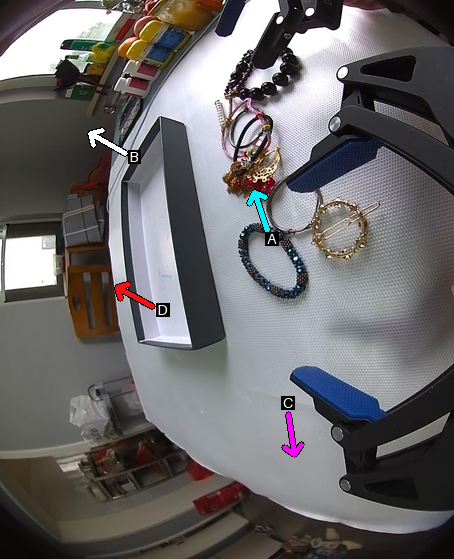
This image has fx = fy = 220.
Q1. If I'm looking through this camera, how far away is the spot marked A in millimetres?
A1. 166 mm

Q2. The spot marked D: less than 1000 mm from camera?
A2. Yep

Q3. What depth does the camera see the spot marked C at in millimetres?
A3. 157 mm

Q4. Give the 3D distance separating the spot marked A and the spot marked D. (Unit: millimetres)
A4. 491 mm

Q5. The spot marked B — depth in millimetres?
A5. 780 mm

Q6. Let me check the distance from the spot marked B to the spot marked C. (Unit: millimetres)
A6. 1426 mm

